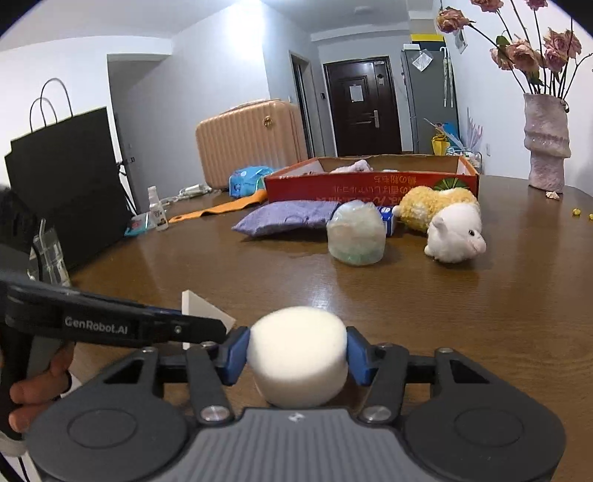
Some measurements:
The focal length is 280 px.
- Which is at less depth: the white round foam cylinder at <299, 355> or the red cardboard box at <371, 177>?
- the white round foam cylinder
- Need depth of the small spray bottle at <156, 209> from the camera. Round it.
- 51cm
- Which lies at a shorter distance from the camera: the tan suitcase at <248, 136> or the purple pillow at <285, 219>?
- the purple pillow
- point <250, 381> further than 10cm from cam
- yes
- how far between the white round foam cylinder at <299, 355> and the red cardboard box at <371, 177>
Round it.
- 30cm
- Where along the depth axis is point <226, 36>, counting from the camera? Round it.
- 227cm
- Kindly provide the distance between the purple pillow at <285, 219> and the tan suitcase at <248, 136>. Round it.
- 46cm
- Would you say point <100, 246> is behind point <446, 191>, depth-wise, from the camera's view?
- yes
